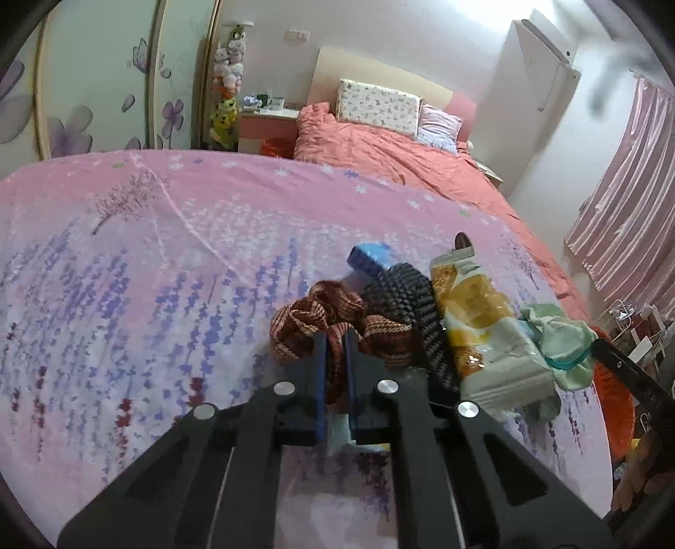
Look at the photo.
- depth offset the surface at x=241, y=88 relative to the lavender-print cloth at x=148, y=296: 1.45 m
- the black ribbed scrunchie at x=405, y=296 range from camera: 0.16 m
- the surface at x=419, y=66 vs the yellow-white snack wrapper at x=485, y=334 closest: the yellow-white snack wrapper at x=485, y=334
- Euclidean the brown-red woven scrunchie at x=321, y=315–the black ribbed scrunchie at x=405, y=296: 0.06 m
- the surface at x=459, y=84 z-depth: 1.70 m
